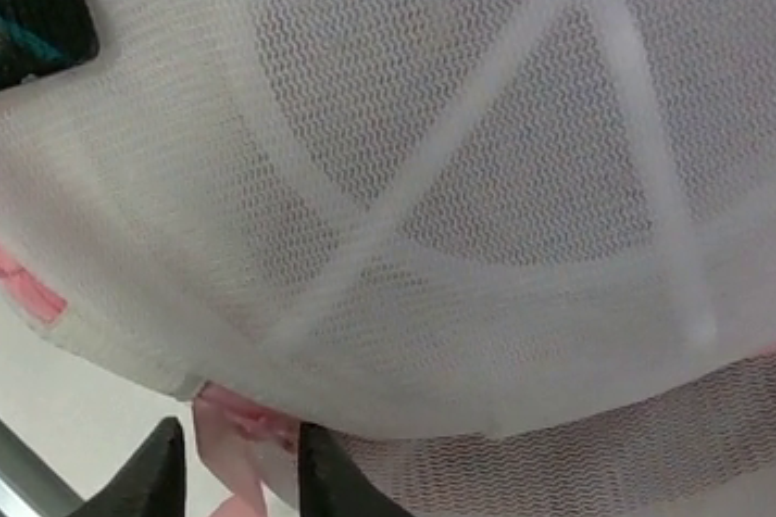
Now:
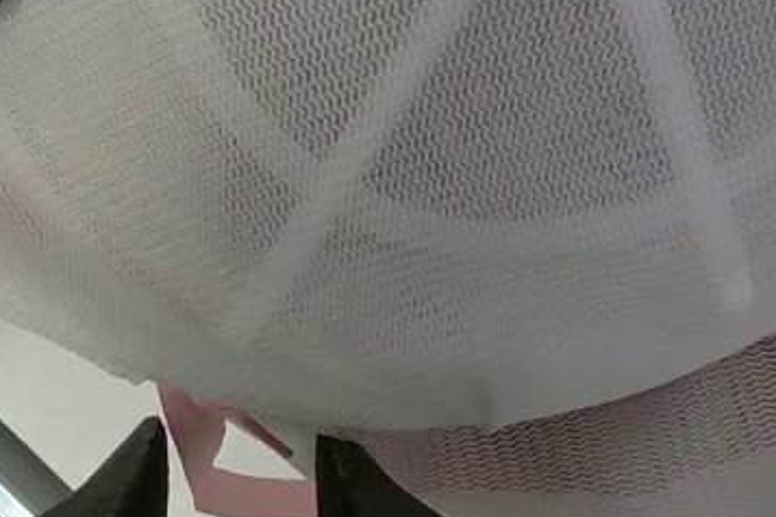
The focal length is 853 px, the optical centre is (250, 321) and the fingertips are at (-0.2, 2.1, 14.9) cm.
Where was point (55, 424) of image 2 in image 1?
[65, 435]
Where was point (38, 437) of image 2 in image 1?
[47, 447]
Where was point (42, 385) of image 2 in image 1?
[56, 397]
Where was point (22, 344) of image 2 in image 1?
[46, 360]
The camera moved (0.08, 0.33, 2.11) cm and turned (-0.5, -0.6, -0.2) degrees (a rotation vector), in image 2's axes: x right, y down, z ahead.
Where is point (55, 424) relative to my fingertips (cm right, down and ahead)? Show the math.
Match in image 1: (65, 435)
Lens distortion: small
With the camera's turn undone = (65, 435) rotated by (0.5, 0.6, 0.2) degrees = (74, 427)
Parallax in x = 74 - 55 = 19 px
Pixels from centre = 74 - 250 = -176 px
Depth = (focal length * move right - pixels from centre * move ahead) / parallax = (853 * 0.08 - (-176) * 2.11) / 19 = (68.24 - (-371.36)) / 19 = 439.6 / 19 = 23.1 cm
Right of the camera = (x - centre x) * depth / focal length = (55 - 250) * 23.1 / 853 = -5.3 cm
Down from the camera = (y - centre y) * depth / focal length = (424 - 321) * 23.1 / 853 = 2.8 cm
From the fingertips = (right, down, depth) - fingertips = (-5.3, 2.8, 23.1) - (-0.2, 2.1, 14.9) = (-5.1, 0.7, 8.2) cm
Between the fingers? no
